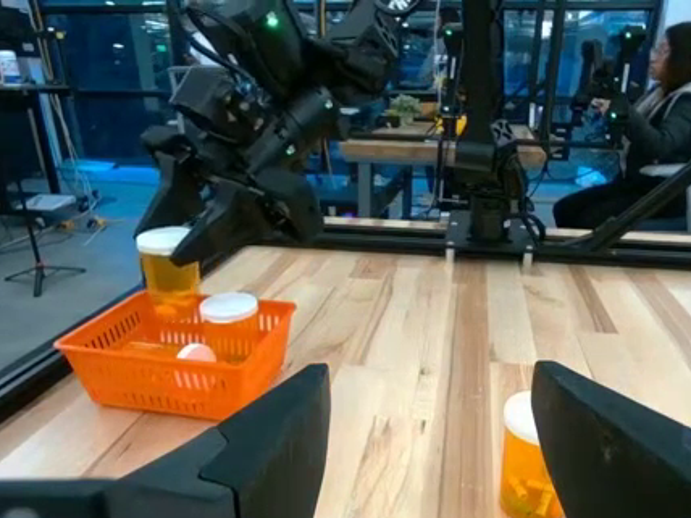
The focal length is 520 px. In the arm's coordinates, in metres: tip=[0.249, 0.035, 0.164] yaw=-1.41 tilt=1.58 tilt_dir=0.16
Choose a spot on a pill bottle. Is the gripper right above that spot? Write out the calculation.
Pill bottle: pixel (165, 265)
Spot straight below the gripper: below the image
Error right in the image ~ -0.189 m
Error up in the image ~ 0.299 m
Image right, in the arm's axes = (cos(yaw), sin(yaw)) = (cos(-1.41), sin(-1.41)) = (0.160, -0.987)
Image up, in the arm's axes = (-sin(yaw), cos(yaw)) = (0.987, 0.160)
Move = error right * image right + error up * image up = -0.189 * (0.160, -0.987) + 0.299 * (0.987, 0.160) = (0.265, 0.234) m
New position = tip + move = (0.249, 0.035) + (0.265, 0.234) = (0.514, 0.269) m
Length of the move = sqrt(0.265**2 + 0.234**2) = 0.354 m
Lined up (within 0.02 m)? 0.354 >= 0.02, so no
